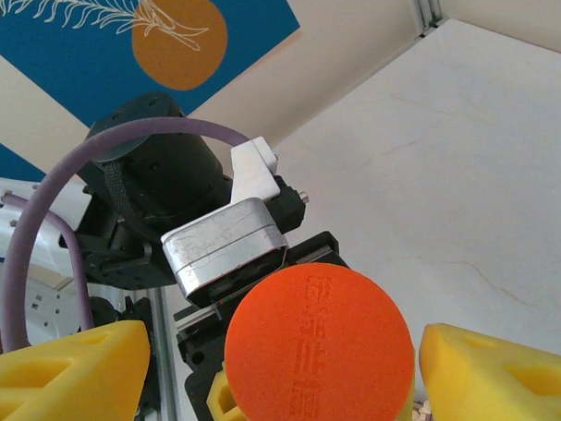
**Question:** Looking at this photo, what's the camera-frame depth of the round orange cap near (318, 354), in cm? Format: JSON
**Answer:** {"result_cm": 8.8}

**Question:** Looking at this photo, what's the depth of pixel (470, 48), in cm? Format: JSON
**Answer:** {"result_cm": 59.3}

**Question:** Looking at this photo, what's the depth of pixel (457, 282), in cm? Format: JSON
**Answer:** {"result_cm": 40.0}

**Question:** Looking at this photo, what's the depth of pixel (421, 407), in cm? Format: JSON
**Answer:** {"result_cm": 32.5}

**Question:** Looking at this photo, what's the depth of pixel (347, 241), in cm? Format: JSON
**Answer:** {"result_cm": 50.3}

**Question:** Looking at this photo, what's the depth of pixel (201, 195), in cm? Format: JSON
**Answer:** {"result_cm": 21.7}

